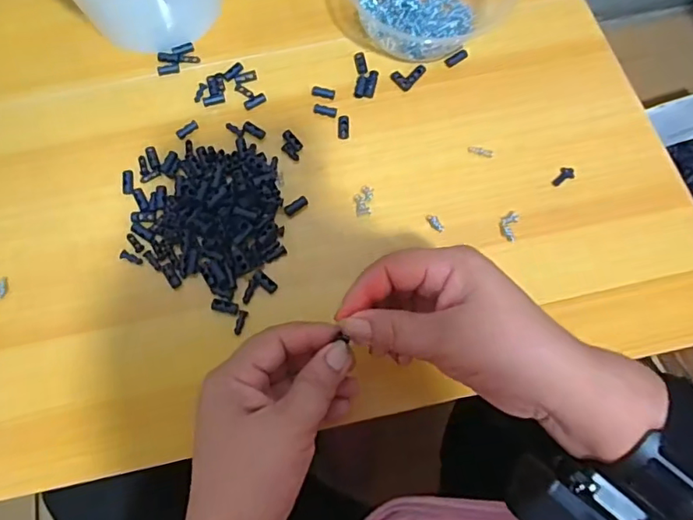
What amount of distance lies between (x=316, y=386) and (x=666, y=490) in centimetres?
16.2

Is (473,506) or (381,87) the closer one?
(473,506)

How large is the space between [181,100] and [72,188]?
0.11 metres

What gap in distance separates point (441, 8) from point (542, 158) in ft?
0.49

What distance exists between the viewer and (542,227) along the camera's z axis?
0.41m

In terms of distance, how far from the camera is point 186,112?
1.356ft

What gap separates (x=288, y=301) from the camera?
384 mm

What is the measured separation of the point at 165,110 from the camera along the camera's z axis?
0.41 metres

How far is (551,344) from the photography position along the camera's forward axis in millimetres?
278

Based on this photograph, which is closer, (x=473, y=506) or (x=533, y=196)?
(x=473, y=506)

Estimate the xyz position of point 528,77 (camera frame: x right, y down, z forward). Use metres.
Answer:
(0.147, -0.151, 0.442)

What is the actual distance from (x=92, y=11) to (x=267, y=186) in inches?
7.89

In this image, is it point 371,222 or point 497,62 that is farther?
point 497,62

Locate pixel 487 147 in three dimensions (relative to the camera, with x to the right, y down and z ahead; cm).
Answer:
(10.9, -9.0, 42.7)

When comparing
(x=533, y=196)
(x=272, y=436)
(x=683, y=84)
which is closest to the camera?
(x=272, y=436)

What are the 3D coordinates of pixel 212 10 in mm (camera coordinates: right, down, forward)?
(-114, -212, 425)

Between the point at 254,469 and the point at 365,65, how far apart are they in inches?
12.46

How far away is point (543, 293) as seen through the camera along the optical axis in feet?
1.29

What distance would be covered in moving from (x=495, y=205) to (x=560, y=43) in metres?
0.16

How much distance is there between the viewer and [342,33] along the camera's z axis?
446 mm

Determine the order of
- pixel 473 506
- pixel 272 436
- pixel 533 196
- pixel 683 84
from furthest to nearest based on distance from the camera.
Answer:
1. pixel 683 84
2. pixel 533 196
3. pixel 473 506
4. pixel 272 436

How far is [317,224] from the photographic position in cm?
39.9

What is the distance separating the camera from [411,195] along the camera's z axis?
16.23 inches
